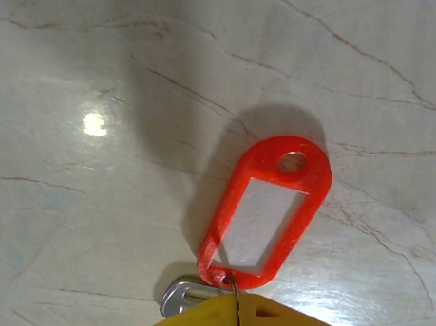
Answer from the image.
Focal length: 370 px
**Question:** Please report the distance between the lens and the table at pixel (36, 81).
**Answer:** ~2.8 in.

**Question:** Out of the surface at (91, 321) and the blank-tagged keys at pixel (260, 217), which is closer in?
**Answer:** The blank-tagged keys at pixel (260, 217).

**Question:** If I'm looking through this camera, how far away is the surface at (309, 206)?
**Answer:** ~3.5 in.

